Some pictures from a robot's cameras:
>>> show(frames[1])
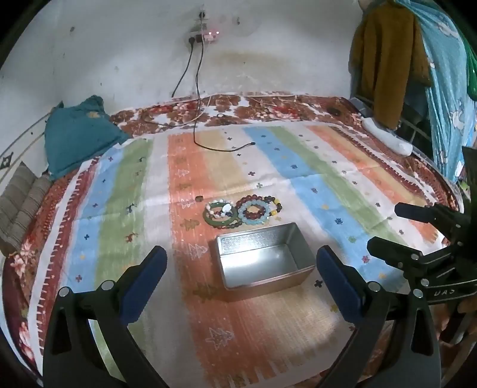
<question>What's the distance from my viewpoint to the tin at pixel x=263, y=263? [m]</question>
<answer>0.317</answer>
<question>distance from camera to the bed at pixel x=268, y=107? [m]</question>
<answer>0.948</answer>
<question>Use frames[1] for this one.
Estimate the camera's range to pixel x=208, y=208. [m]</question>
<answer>0.414</answer>
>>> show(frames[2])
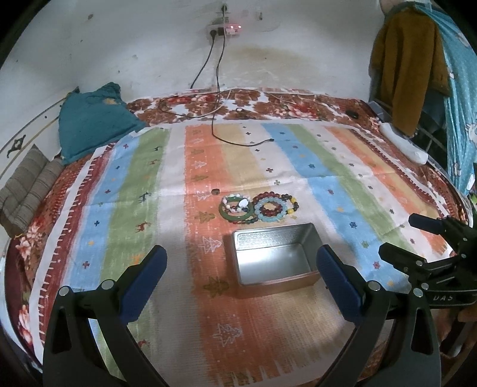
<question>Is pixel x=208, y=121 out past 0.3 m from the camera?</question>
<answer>Yes</answer>
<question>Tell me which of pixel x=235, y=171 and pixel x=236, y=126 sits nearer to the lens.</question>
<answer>pixel x=235, y=171</answer>
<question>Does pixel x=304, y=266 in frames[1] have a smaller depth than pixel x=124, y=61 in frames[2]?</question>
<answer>Yes</answer>
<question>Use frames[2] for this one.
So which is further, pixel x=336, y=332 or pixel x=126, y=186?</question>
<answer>pixel x=126, y=186</answer>
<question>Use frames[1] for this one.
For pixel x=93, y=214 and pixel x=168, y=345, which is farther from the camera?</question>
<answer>pixel x=93, y=214</answer>
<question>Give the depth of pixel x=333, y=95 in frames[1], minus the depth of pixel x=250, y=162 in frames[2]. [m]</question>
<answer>0.607</answer>
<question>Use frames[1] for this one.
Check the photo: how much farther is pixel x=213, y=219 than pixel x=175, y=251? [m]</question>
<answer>0.071</answer>
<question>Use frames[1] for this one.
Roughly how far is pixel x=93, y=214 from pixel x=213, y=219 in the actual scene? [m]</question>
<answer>0.331</answer>
